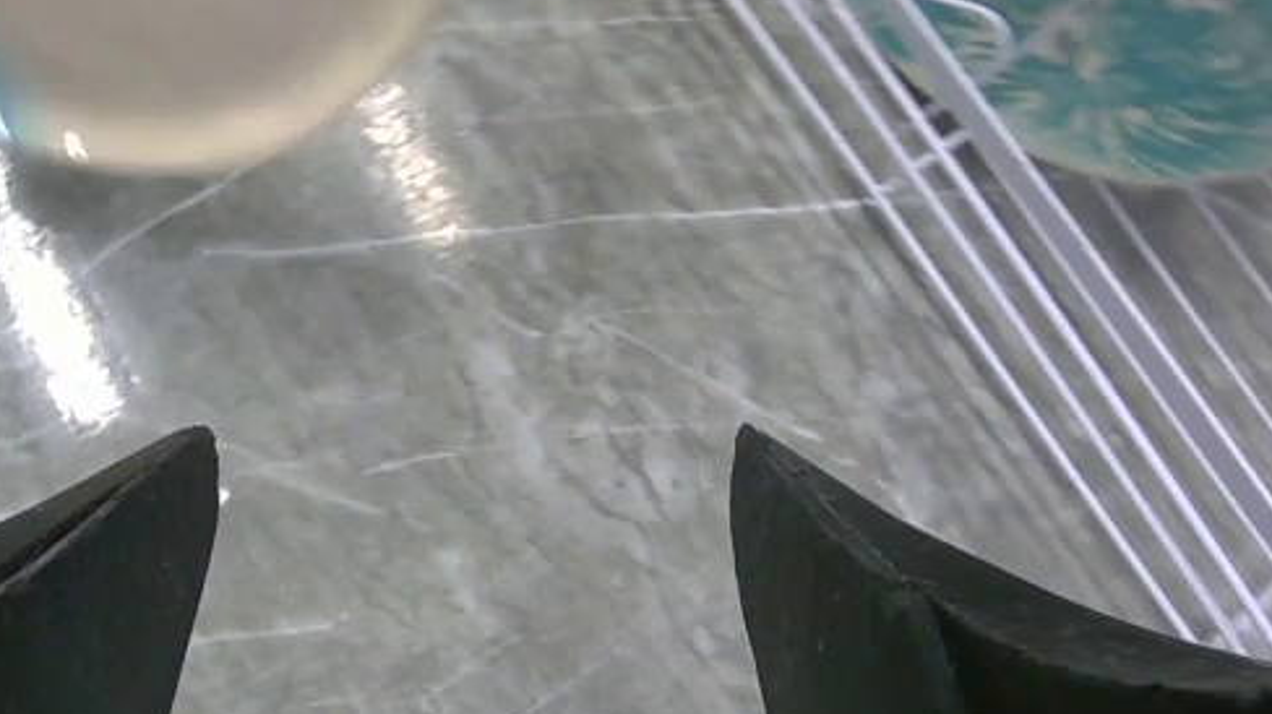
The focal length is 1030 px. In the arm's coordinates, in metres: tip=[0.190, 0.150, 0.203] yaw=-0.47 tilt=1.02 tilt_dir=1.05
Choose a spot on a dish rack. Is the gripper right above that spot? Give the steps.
Dish rack: pixel (1137, 319)
Spot straight below the gripper: (442, 464)
Offset right in the picture ≈ 0.259 m
Offset up in the picture ≈ 0.054 m
Picture right, in the arm's axes = (cos(yaw), sin(yaw)) = (cos(-0.47), sin(-0.47)) = (0.892, -0.453)
Picture up, in the arm's axes = (-sin(yaw), cos(yaw)) = (0.453, 0.892)
Move = offset right · picture right + offset up · picture up = 0.259 · (0.892, -0.453) + 0.054 · (0.453, 0.892) = (0.255, -0.069) m
Target = tip + move = (0.190, 0.150) + (0.255, -0.069) = (0.445, 0.081) m
Distance to move = √(0.255² + (-0.069)²) = 0.264 m
Lined up (within 0.02 m)? 0.264 ≥ 0.02, so no
